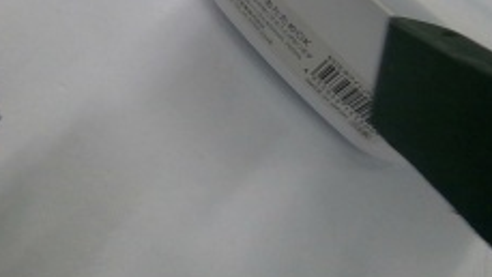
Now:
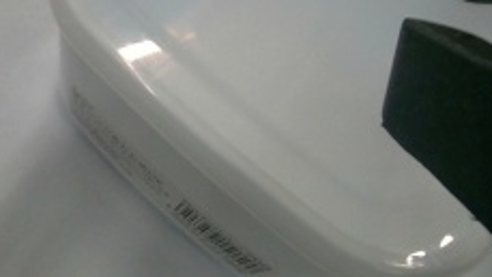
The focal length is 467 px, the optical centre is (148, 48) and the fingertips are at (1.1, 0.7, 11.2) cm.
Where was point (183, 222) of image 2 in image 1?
[317, 87]
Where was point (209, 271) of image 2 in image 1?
[323, 145]
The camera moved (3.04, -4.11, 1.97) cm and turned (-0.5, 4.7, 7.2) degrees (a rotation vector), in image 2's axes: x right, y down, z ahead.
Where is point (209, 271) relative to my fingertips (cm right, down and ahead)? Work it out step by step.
Same point in image 1: (323, 145)
Lens distortion: small
Corrected for the turn = (323, 145) rotated by (0.5, -4.7, -7.2) degrees = (290, 118)
Shift in y = 118 - 271 = -153 px
Pixels from centre = 118 - 48 = 70 px
Depth = (focal length * move down - pixels from centre * move ahead) / shift = (467 * (-4.11) - 70 * 1.97) / (-153) = (-1919.37 - 137.9) / (-153) = -2057.27 / (-153) = 13.4 cm
Right of the camera = (x - centre x) * depth / focal length = (209 - 148) * 13.4 / 467 = 1.8 cm
Down from the camera = (y - centre y) * depth / focal length = (271 - 48) * 13.4 / 467 = 6.4 cm
From the fingertips = (right, down, depth) - fingertips = (1.8, 6.4, 13.4) - (1.1, 0.7, 11.2) = (0.7, 5.7, 2.2) cm
Between the fingers? no
